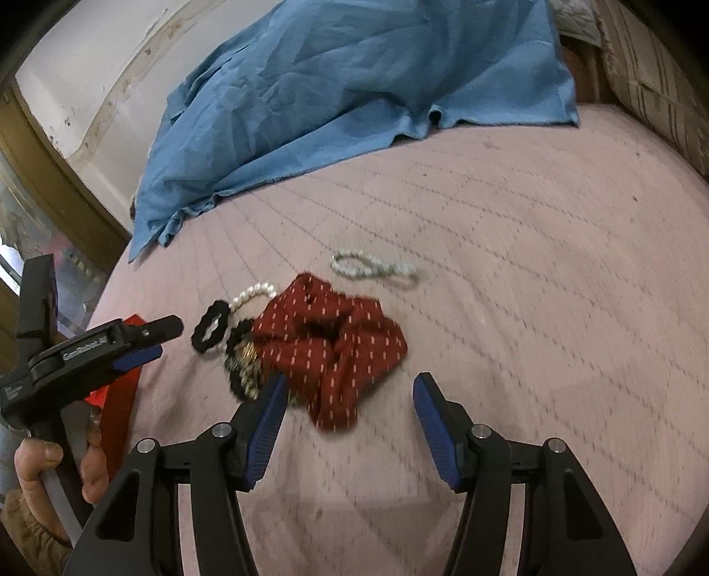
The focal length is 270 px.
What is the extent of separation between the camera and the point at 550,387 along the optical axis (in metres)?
0.103

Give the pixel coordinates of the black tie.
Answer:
[212,326]

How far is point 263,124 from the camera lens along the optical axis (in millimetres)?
353

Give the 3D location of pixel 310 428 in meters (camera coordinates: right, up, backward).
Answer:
(-0.023, -0.071, -0.146)

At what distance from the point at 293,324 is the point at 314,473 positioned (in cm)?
8.7

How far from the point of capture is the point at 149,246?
0.535m

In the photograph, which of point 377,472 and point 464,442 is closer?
point 464,442

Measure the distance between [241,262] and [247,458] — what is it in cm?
25.0

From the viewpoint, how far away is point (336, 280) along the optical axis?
20.7 centimetres

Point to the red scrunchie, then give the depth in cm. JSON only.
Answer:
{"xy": [336, 345], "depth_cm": 14.3}

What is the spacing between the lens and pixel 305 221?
27.3 centimetres

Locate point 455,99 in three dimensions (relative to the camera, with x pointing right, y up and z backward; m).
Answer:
(0.155, 0.301, -0.290)

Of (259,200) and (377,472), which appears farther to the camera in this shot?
(259,200)

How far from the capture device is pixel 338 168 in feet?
1.057

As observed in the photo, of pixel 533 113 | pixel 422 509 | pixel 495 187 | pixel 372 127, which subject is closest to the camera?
pixel 422 509

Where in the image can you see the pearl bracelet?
[255,293]

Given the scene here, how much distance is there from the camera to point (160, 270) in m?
0.404

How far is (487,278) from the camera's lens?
0.153 m

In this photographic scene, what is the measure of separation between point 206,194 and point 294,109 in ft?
0.894

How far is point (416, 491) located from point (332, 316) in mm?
102
